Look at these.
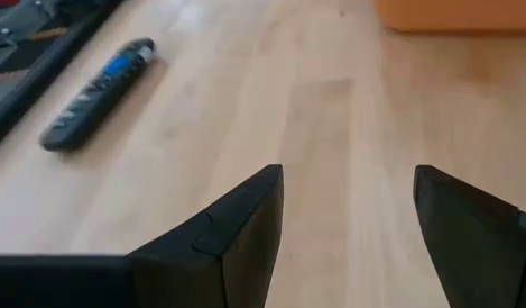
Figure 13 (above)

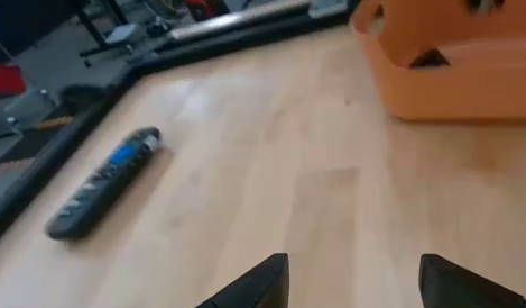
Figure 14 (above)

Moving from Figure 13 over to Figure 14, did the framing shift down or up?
up
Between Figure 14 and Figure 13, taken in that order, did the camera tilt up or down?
down
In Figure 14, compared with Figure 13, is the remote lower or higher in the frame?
lower
